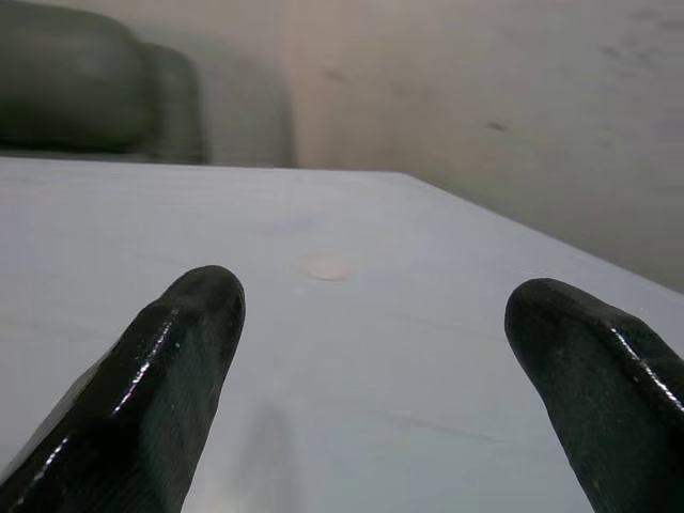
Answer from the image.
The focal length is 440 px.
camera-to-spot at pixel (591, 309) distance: 78 mm
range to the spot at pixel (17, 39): 997 mm
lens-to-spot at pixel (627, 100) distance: 828 mm
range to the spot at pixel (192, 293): 83 mm
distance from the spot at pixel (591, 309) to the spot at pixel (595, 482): 29 mm
